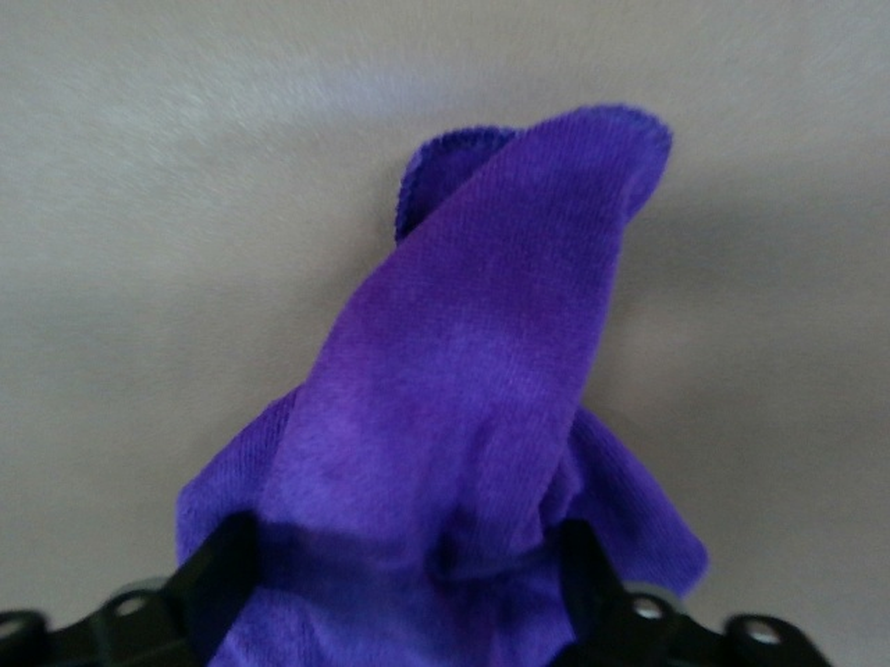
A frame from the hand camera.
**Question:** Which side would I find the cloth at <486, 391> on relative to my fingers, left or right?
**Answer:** right

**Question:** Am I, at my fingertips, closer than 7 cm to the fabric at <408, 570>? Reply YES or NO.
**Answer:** YES

